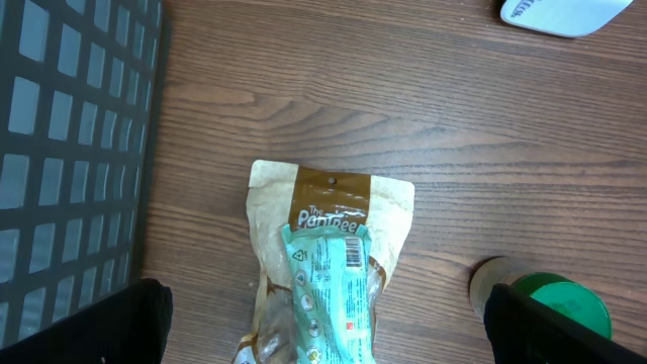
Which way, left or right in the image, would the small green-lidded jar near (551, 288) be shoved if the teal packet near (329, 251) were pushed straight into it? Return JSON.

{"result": "right"}

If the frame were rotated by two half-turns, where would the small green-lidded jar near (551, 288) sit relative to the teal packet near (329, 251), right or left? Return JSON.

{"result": "right"}

